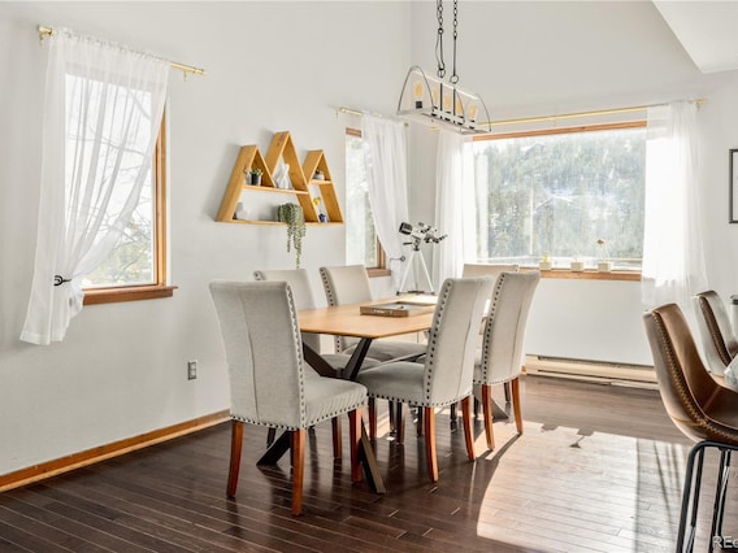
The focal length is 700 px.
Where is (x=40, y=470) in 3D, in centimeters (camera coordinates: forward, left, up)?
(350, 163, -97)

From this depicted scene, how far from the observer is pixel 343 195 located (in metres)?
5.78

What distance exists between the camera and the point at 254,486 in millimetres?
3354

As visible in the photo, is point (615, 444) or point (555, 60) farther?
point (555, 60)

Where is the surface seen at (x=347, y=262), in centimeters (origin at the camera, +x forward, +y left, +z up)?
(594, 18, 12)

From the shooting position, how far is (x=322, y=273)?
184 inches

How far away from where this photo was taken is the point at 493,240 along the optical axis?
21.1 ft

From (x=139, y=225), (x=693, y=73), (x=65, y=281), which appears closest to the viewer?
(x=65, y=281)

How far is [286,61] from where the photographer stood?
16.7 feet

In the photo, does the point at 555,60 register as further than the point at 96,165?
Yes

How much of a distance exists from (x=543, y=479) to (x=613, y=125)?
343cm

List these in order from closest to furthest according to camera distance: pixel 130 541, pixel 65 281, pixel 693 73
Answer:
pixel 130 541, pixel 65 281, pixel 693 73

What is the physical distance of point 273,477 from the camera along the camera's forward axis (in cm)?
348

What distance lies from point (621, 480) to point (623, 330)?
8.33 ft

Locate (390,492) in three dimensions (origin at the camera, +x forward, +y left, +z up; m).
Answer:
(3.24, -0.10, -1.01)

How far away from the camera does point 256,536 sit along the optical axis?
279cm

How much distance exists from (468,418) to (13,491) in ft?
7.33

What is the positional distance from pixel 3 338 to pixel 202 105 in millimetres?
1858

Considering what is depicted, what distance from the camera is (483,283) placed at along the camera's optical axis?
11.5 feet

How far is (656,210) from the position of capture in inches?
211

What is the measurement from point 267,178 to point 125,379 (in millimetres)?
1695

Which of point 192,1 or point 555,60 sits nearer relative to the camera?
point 192,1

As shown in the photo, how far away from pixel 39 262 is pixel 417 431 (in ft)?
7.51
